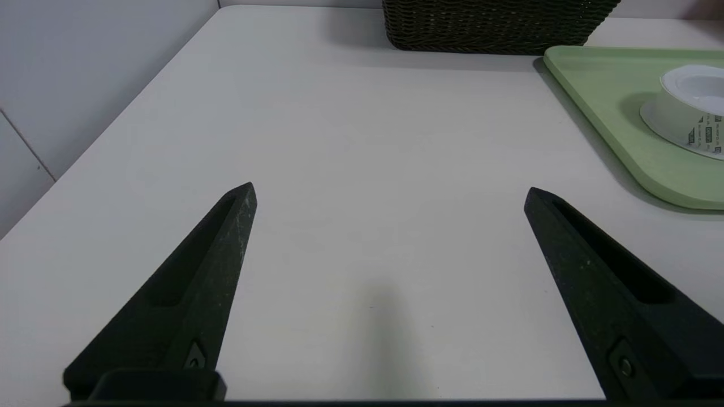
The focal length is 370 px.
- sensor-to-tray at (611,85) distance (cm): 38.9
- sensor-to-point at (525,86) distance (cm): 38.8
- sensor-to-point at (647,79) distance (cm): 40.4
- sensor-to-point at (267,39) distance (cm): 46.4
